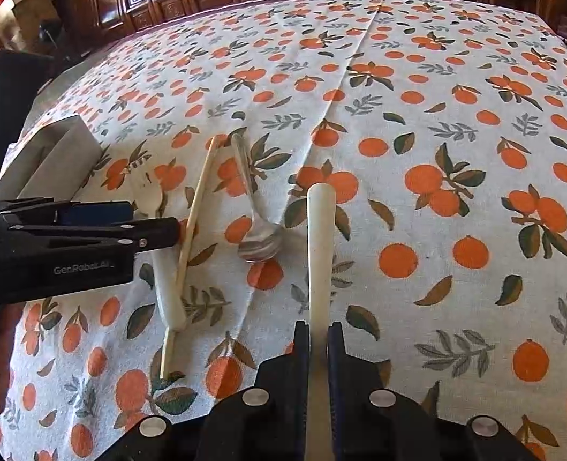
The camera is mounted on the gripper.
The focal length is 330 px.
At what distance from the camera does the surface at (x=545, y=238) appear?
14.7 cm
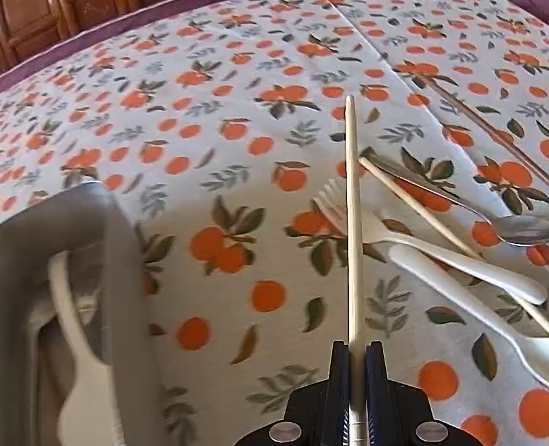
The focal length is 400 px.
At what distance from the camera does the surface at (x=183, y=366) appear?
20.9 cm
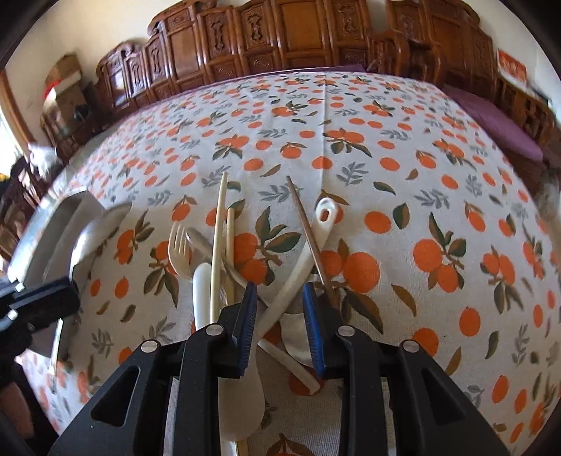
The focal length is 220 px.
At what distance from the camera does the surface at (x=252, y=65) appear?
89.3 cm
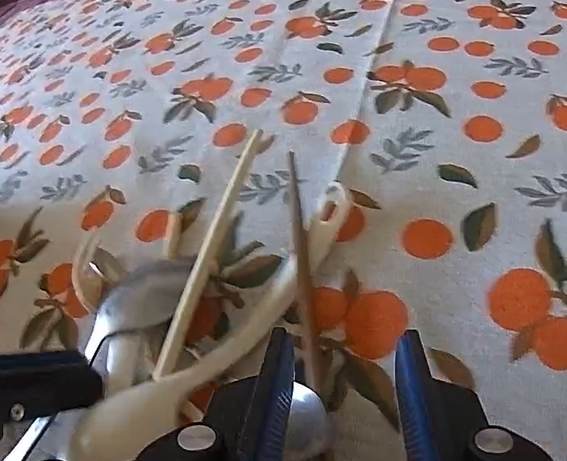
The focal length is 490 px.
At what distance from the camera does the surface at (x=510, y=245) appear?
18.0 cm
